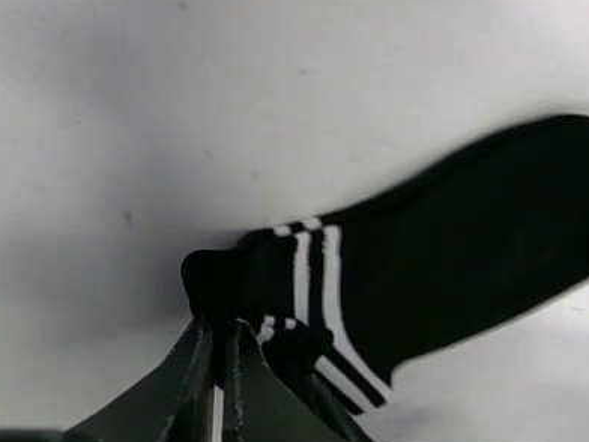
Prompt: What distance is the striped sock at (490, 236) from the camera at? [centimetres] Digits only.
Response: 20.6

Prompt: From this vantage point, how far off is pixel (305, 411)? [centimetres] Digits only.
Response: 8.7

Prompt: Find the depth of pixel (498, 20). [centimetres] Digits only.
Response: 17.0

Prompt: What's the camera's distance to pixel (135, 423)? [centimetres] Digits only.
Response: 7.8

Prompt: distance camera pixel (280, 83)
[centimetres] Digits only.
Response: 14.8

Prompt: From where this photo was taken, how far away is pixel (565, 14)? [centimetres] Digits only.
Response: 18.0

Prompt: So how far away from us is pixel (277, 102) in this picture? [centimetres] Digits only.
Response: 15.0

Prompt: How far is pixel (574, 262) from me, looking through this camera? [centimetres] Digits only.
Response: 23.0

